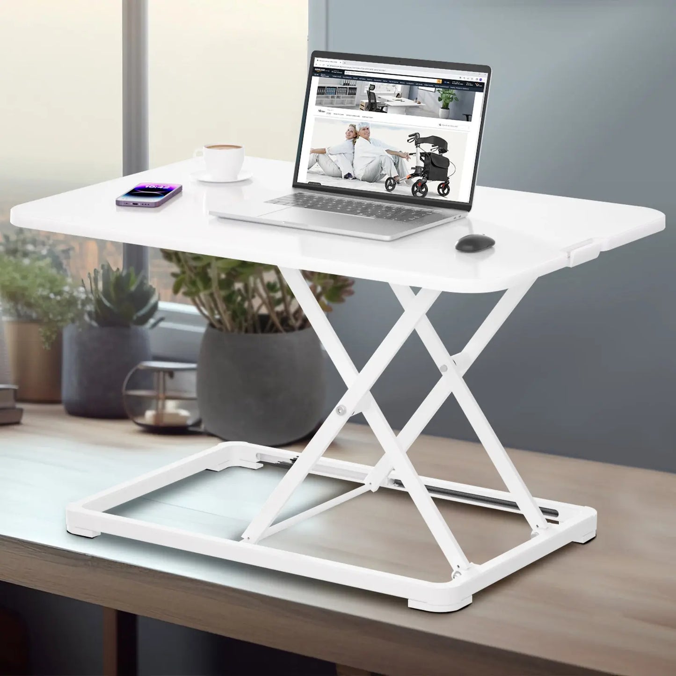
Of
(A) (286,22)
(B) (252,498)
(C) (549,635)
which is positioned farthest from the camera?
(A) (286,22)

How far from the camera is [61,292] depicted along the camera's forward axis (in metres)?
4.97

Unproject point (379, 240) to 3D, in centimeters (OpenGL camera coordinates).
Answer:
(6, 14, -291)

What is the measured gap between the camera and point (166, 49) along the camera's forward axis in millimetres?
4936

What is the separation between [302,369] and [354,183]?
112 centimetres

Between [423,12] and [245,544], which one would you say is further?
[423,12]

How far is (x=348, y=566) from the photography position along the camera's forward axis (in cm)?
307

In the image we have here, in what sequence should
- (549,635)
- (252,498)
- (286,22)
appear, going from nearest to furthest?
(549,635) < (252,498) < (286,22)

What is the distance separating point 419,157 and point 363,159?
0.13m

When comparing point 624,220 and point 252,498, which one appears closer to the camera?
point 624,220

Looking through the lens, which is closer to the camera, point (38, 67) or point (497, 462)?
point (497, 462)

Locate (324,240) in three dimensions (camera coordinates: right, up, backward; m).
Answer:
(-0.02, 0.14, -2.90)

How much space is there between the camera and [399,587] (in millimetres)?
3006

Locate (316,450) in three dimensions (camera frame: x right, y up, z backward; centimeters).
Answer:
(-3, -17, -310)

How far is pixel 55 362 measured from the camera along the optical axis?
5.05 meters

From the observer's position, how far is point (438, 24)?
432 cm

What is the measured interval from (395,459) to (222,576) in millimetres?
378

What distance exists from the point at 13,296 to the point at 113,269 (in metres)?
0.26

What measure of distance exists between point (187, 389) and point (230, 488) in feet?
2.77

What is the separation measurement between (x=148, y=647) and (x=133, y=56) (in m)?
1.46

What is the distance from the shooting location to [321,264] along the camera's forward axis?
8.84ft

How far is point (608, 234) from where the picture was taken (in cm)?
302

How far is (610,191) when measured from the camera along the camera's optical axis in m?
4.16
